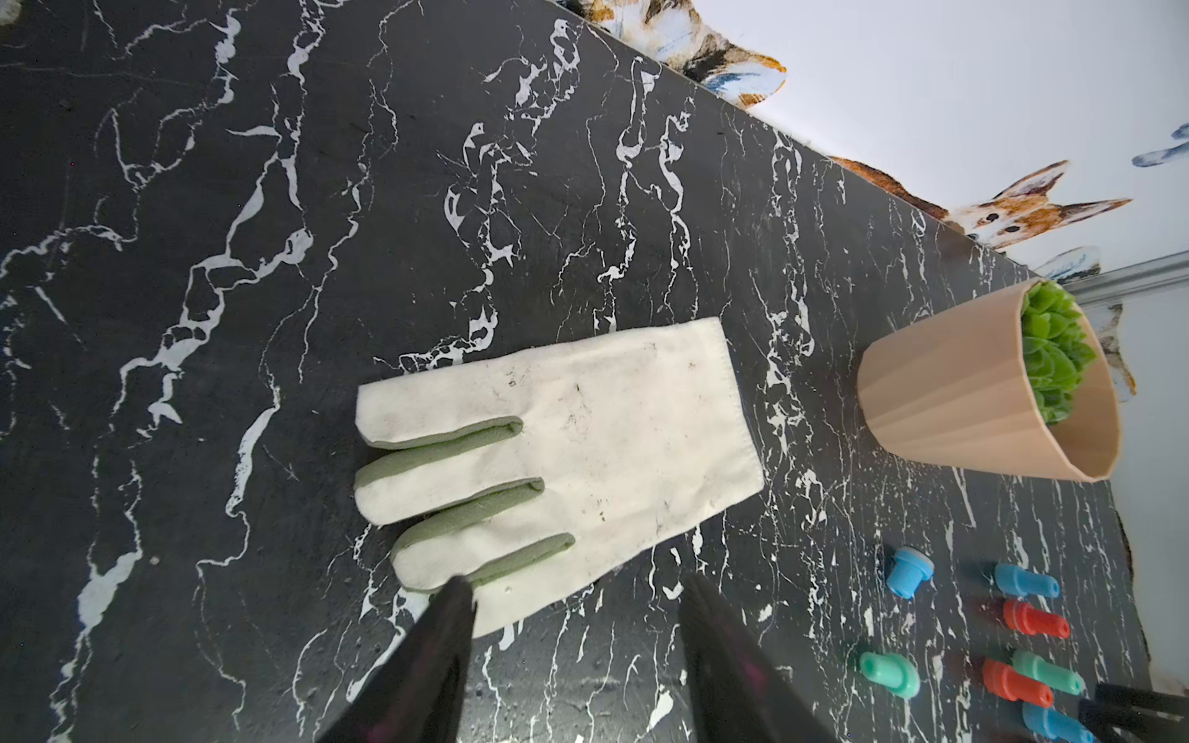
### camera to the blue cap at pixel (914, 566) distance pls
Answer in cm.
~34 cm

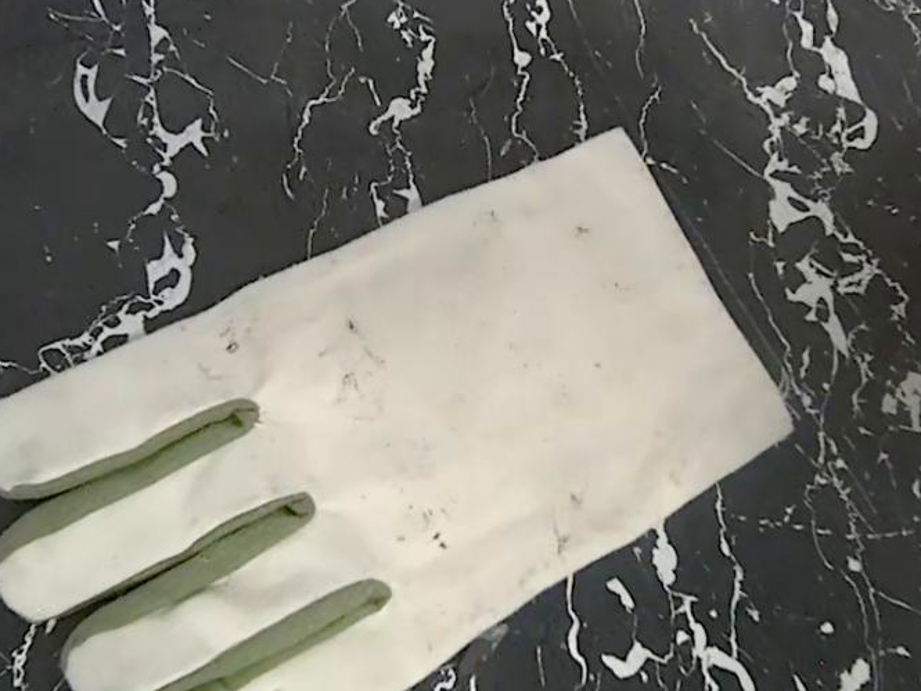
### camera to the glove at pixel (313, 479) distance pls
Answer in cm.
~30 cm

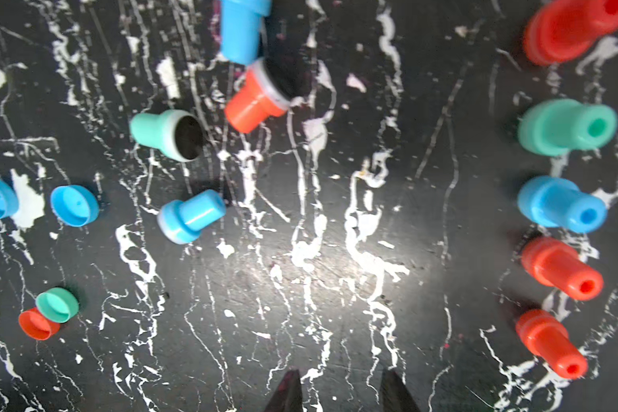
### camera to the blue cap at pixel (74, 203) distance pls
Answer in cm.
~19 cm

